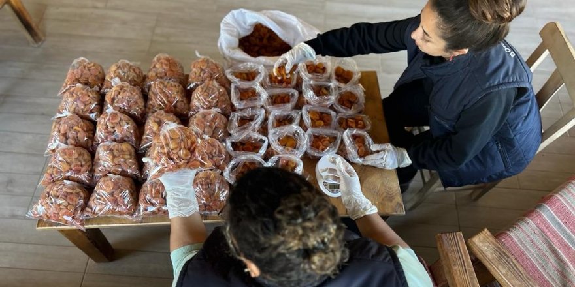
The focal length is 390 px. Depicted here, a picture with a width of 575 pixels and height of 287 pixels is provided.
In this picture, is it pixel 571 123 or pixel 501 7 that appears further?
pixel 571 123

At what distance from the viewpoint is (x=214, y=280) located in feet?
2.69

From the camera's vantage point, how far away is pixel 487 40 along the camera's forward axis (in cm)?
101

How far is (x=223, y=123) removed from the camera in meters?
1.37

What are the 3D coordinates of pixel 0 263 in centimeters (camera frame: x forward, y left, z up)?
(165, 122, -51)

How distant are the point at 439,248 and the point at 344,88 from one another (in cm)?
73

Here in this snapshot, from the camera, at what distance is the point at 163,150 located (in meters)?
1.17

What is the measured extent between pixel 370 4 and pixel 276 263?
2.31m

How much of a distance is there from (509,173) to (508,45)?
0.51m

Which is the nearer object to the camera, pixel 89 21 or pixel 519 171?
pixel 519 171

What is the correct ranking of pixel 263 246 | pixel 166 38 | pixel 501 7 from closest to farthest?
1. pixel 263 246
2. pixel 501 7
3. pixel 166 38

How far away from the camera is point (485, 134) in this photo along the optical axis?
1.18m

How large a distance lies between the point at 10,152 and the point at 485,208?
235 cm

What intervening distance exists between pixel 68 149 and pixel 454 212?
5.45ft

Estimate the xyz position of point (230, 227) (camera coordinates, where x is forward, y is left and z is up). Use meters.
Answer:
(0.71, 0.10, -0.15)

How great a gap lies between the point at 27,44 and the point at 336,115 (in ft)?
6.32

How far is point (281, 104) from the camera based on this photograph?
1467 millimetres

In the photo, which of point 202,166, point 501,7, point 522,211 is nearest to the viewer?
point 501,7

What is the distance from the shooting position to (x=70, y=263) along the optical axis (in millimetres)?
1661

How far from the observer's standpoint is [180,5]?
8.20ft

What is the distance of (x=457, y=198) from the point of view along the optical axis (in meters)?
1.91

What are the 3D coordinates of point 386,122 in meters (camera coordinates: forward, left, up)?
(1.68, -0.43, 0.09)

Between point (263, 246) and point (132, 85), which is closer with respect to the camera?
point (263, 246)
